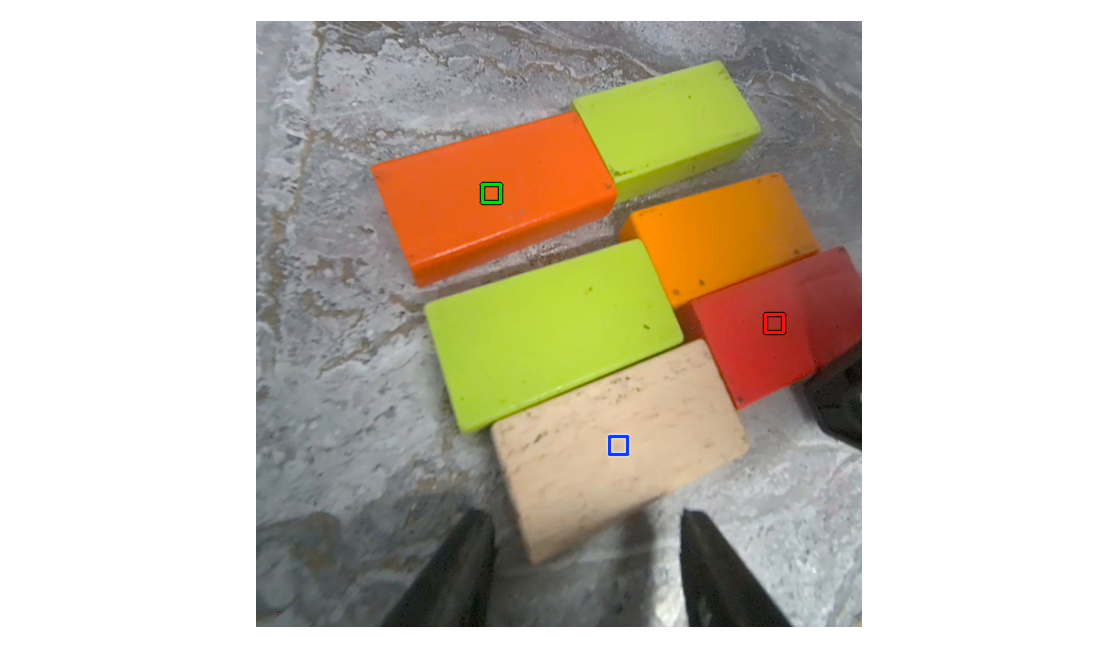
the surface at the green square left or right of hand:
left
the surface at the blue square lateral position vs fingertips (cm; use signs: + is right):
+0.7
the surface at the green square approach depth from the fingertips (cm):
4.0
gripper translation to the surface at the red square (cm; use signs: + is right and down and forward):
(+4.8, -3.5, +3.1)
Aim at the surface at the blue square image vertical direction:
up
